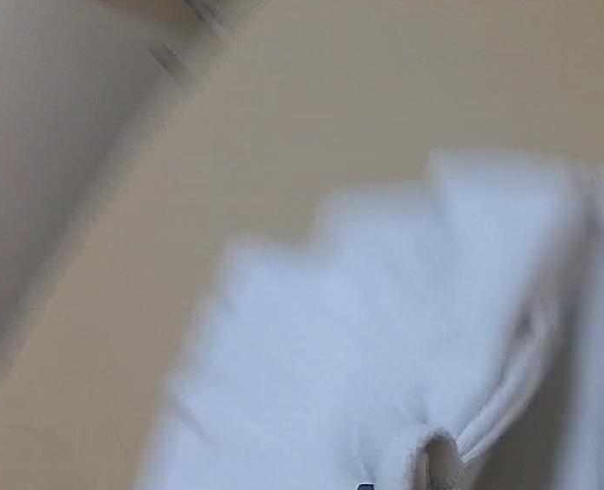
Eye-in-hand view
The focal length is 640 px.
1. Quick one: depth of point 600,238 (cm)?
about 24 centimeters
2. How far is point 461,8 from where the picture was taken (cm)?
about 63 centimeters
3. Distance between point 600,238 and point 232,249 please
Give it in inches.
about 14 inches
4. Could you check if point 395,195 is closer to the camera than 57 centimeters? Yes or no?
yes
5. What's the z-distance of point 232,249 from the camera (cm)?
about 56 centimeters
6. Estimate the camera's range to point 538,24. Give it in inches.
about 20 inches
